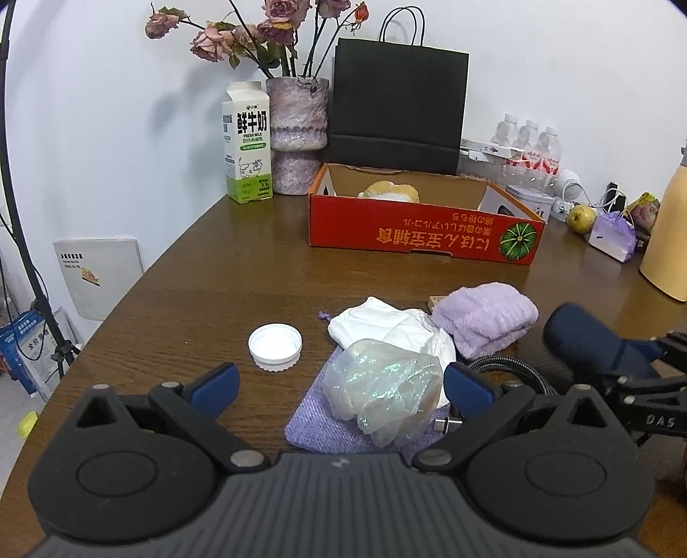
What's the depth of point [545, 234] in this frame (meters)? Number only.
0.551

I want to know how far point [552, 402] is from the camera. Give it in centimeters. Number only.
7.9

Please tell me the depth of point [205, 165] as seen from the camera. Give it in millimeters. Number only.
698

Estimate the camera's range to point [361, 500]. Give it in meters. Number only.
0.048

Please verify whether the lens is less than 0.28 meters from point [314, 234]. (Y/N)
N.

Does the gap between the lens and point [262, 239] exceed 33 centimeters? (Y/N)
Y.

